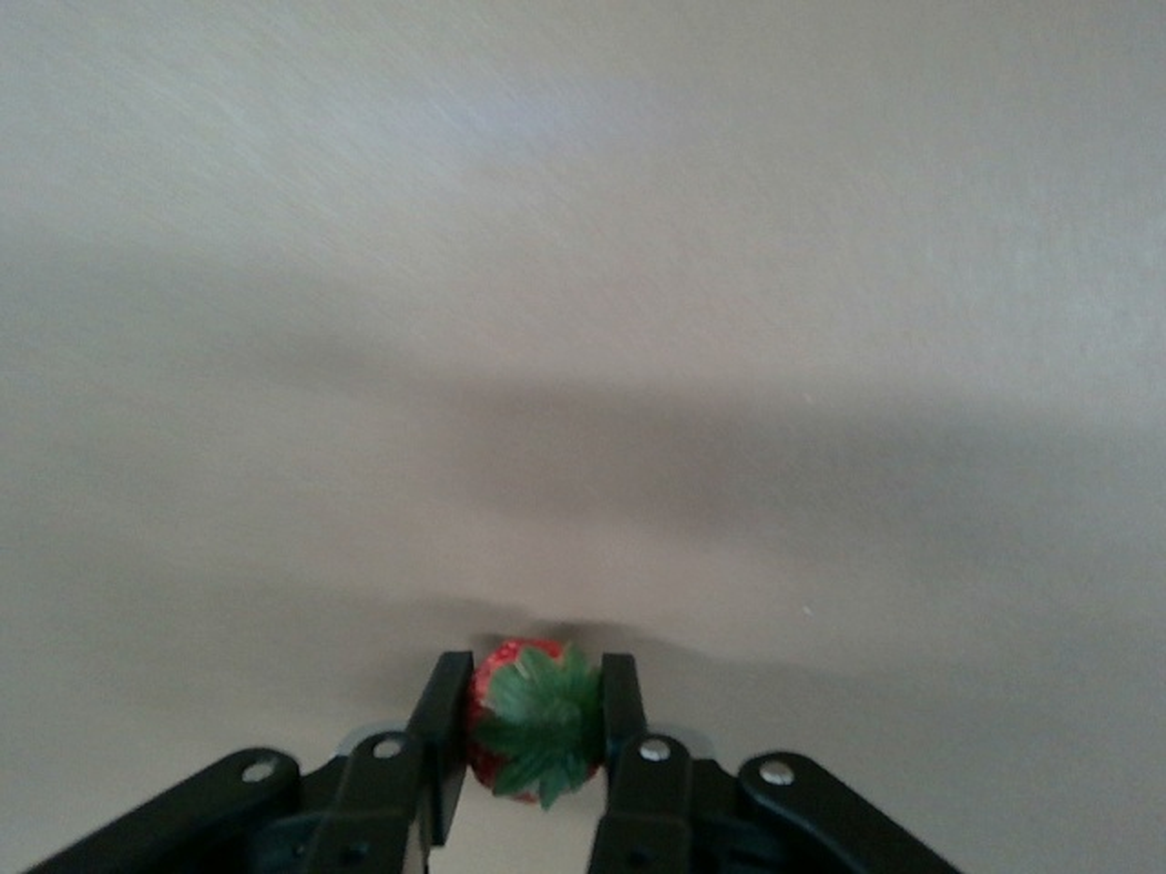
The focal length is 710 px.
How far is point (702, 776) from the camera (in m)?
0.12
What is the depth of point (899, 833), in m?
0.10
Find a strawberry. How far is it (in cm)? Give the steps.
Position in the image: (532, 709)
Edges: (534, 640), (534, 802)
Span in the image = 802 - 640 = 162 px
Physical span: about 3.1 cm
Depth = focal length * physical span / span in the image = 710 * 3.1 / 162 = 13.6 cm
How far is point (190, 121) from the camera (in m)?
0.15
